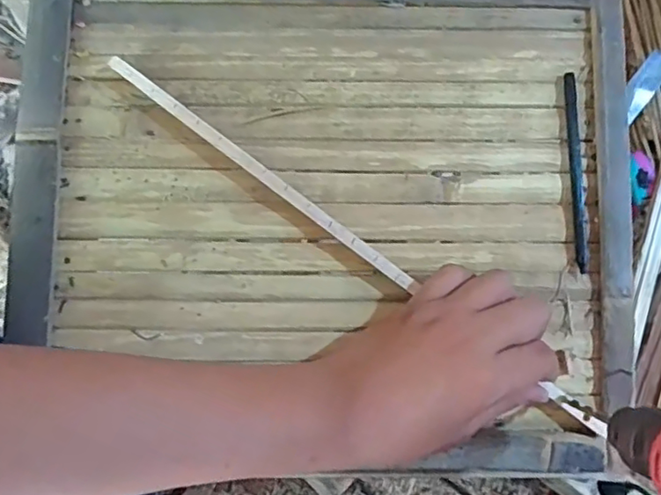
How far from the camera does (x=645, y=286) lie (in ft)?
2.364

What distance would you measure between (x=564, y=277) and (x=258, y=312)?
0.204 meters

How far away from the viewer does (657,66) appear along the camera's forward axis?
715 mm

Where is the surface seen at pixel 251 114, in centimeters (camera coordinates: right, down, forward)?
(-5.3, -8.9, 38.9)

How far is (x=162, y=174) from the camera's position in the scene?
384 millimetres

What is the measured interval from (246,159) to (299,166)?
0.037 metres

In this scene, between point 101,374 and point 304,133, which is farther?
point 304,133

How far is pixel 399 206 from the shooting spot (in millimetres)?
391

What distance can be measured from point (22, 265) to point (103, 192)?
0.216ft

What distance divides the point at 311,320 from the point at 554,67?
24.4cm

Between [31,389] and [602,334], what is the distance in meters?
0.334

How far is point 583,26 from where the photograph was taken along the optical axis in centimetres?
40.4

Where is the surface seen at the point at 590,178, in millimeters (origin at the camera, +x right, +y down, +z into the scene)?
(177, -47, 396)

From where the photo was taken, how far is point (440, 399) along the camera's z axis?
31.2cm

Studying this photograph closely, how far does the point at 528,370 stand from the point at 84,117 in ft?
1.052

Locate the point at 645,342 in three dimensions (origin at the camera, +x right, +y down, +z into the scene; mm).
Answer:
(391, 117, 728)

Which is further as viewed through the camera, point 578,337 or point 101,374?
point 578,337

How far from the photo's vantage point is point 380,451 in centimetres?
32.1

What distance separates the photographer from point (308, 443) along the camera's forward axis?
313 mm

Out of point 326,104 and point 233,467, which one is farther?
point 326,104

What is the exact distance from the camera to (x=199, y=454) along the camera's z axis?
29.9cm
